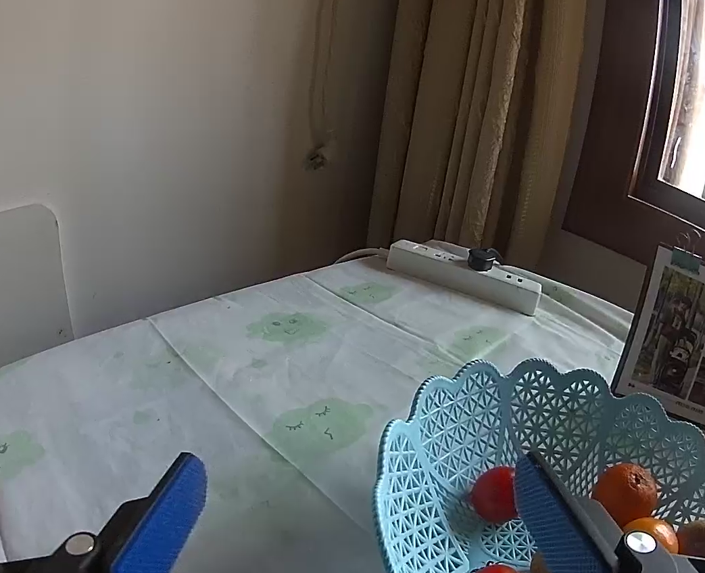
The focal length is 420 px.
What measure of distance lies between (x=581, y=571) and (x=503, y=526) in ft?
0.437

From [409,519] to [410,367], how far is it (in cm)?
16.0

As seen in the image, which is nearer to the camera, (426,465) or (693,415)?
(426,465)

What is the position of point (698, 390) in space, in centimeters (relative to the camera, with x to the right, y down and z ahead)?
(32.2, 8.2, 27.7)

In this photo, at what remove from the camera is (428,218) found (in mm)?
802

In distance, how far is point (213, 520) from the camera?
0.158m

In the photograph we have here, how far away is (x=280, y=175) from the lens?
71.7 centimetres

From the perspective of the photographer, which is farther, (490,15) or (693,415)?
(490,15)

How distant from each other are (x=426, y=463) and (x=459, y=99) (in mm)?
708

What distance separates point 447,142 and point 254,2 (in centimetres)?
43.1

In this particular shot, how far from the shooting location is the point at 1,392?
196 mm

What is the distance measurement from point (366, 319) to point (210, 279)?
40.8 cm

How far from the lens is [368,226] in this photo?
0.926m

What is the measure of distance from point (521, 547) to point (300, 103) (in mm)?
720

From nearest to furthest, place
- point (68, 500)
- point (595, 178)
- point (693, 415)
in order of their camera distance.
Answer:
point (68, 500) < point (693, 415) < point (595, 178)

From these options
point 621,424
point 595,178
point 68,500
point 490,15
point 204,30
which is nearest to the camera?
point 68,500

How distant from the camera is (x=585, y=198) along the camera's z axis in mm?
731

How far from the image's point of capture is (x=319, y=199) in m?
0.800

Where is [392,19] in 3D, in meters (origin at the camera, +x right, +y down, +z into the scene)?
(0.080, -0.564, 0.740)

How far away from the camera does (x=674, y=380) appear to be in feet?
0.939

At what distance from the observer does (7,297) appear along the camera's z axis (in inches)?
16.60

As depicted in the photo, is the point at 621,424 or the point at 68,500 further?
the point at 621,424

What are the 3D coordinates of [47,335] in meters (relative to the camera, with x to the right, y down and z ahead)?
(-0.441, 0.054, 0.481)
